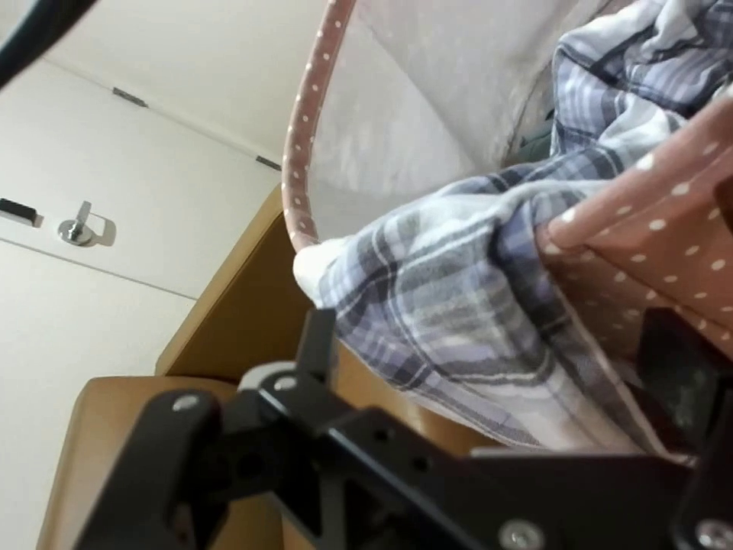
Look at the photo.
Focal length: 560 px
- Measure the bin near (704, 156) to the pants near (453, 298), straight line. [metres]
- Around 0.084 m, point to point.
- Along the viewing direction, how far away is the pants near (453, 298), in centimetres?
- Roughly 18.8 cm.
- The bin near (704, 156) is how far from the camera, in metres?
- I'd estimate 0.144 m.
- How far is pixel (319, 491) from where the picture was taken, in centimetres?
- Close to 10.0 cm.
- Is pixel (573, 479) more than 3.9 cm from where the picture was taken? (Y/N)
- Y
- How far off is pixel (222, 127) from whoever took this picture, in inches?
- About 99.0 in from the camera.
